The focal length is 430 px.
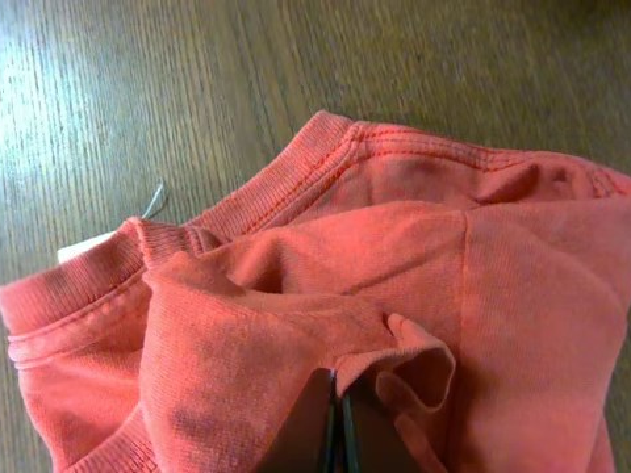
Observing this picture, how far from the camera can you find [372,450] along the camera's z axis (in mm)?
59

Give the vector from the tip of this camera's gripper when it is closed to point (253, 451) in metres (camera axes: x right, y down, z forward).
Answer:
(-0.019, 0.016, 0.005)

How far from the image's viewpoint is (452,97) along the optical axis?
15.8 centimetres

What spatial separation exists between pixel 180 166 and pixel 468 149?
104mm

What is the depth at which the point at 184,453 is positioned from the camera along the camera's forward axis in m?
0.101

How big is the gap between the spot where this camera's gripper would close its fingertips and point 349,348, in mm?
11

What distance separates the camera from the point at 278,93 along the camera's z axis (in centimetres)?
16.1

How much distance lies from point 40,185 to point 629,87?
22.3cm

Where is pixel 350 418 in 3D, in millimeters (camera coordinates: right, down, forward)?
(6, 30, 69)

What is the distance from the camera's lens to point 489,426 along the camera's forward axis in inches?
4.07

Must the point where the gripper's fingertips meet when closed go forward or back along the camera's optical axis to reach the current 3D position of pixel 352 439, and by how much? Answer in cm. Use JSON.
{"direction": "back", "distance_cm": 3.2}

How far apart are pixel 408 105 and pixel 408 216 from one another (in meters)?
0.066

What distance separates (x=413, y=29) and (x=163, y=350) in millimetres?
143

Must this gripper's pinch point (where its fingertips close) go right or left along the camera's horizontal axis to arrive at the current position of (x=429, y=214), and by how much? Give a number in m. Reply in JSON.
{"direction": "right", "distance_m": 0.024}

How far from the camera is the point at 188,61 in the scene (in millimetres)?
165

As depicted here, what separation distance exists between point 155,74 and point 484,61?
4.95 inches

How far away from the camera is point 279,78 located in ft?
0.533

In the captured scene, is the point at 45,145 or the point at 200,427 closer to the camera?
the point at 200,427

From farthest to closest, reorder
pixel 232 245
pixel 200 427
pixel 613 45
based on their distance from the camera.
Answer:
pixel 613 45
pixel 232 245
pixel 200 427

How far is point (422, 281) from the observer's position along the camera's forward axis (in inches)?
4.21

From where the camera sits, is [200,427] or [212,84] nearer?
[200,427]

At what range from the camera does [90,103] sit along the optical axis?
16.4 cm

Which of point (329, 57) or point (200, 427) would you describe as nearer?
point (200, 427)

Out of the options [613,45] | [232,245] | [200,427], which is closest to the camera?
[200,427]

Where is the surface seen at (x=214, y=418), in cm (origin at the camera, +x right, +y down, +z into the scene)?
(-2.3, 4.2, 10.0)

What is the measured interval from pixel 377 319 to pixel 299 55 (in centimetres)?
10.9

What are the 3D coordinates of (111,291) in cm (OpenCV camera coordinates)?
(-6.0, 1.6, 12.7)
